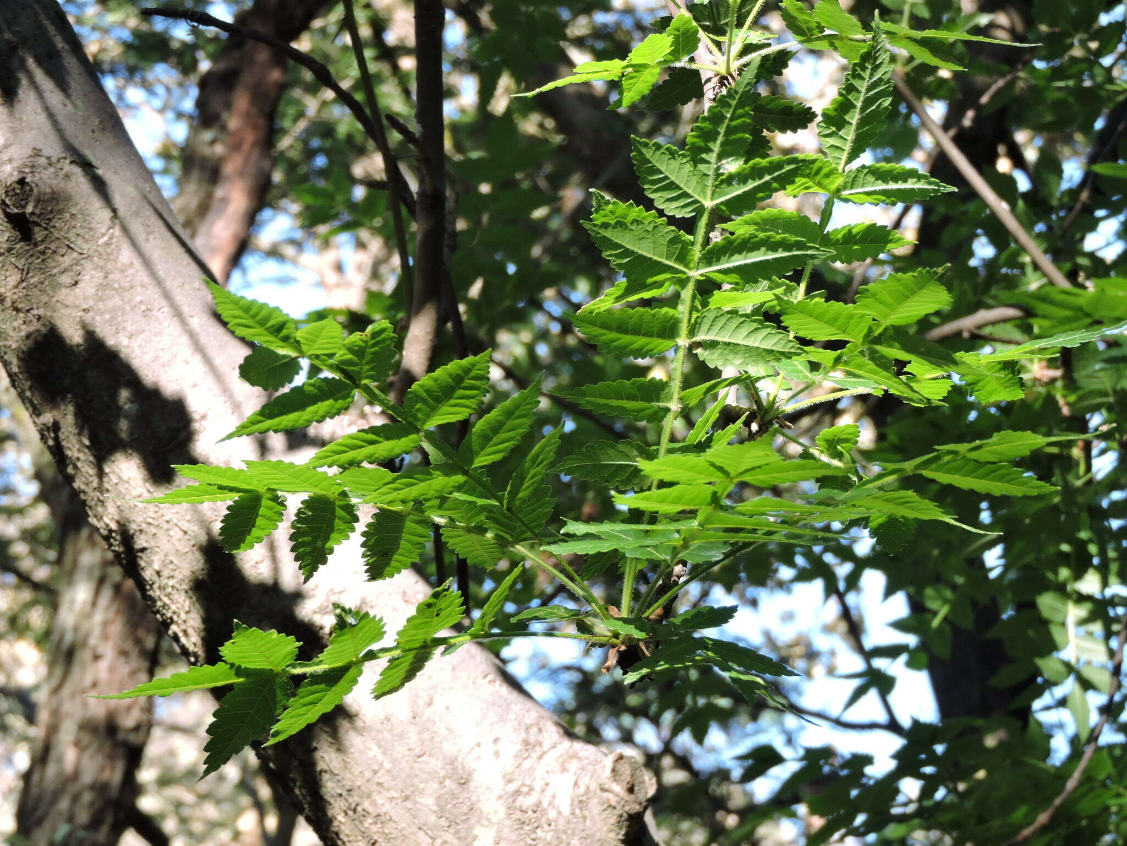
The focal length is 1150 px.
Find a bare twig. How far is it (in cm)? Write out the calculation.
Position in the image: (285, 50)
Endpoints: (148, 7), (398, 167)
Apparent size = sqrt((398 - 148)^2 + (167 - 7)^2) = 297 px
Physical size: about 12.8 cm
Distance from the camera = focal length * physical size / apparent size = 1150 * 12.8 / 297 = 49.6 cm
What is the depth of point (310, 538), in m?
0.355
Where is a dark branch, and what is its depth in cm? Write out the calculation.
Position in the image: (975, 321)
Endpoints: (924, 336), (1020, 309)
Apparent size = sqrt((1020 - 924)^2 + (336 - 309)^2) = 100 px
Physical size: about 5.7 cm
Distance from the camera = focal length * physical size / apparent size = 1150 * 5.7 / 100 = 65.5 cm
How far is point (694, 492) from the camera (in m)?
0.315
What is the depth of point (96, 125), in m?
0.481
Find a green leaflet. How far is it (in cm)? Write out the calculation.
Position in the image: (854, 92)
Endpoints: (848, 176), (857, 22)
Apparent size = sqrt((857 - 848)^2 + (176 - 22)^2) = 154 px
Physical size: about 4.7 cm
Distance from the camera = focal length * physical size / apparent size = 1150 * 4.7 / 154 = 35.1 cm
